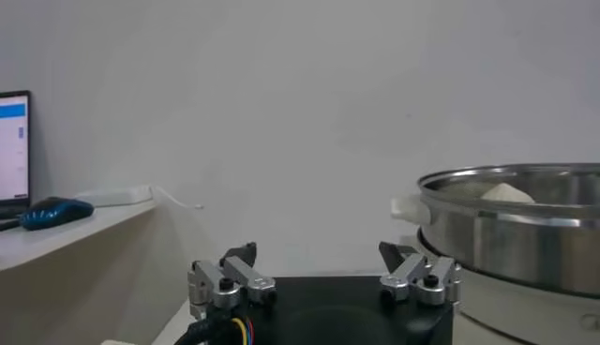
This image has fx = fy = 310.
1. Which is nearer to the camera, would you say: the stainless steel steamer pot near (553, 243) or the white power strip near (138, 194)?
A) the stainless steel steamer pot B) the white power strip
A
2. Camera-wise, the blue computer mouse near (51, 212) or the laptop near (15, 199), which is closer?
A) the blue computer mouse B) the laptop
A
